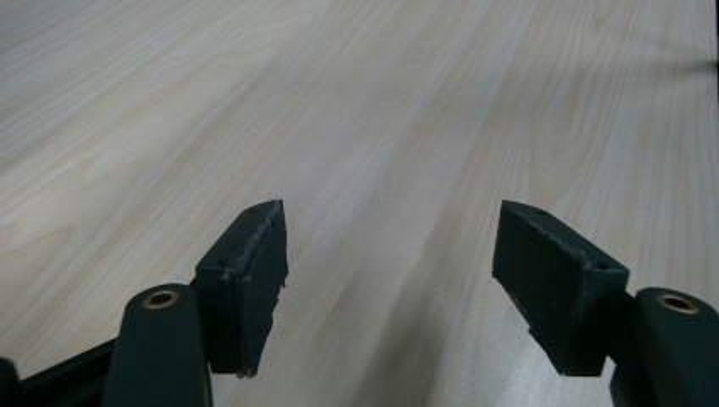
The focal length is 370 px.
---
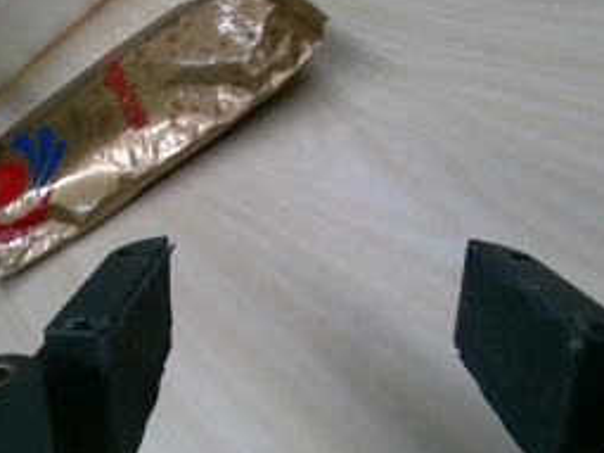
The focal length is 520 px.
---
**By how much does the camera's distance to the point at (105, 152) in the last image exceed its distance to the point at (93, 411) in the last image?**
0.155 m

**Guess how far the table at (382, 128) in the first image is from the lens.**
0.182 m

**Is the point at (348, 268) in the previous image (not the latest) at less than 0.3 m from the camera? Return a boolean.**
True

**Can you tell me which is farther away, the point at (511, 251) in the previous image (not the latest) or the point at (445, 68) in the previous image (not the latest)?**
The point at (445, 68) in the previous image (not the latest)

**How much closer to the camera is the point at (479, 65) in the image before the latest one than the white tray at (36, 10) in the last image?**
0.099 m

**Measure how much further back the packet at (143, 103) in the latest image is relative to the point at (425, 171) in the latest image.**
0.032 m

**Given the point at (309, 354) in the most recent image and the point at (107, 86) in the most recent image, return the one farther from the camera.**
The point at (107, 86) in the most recent image

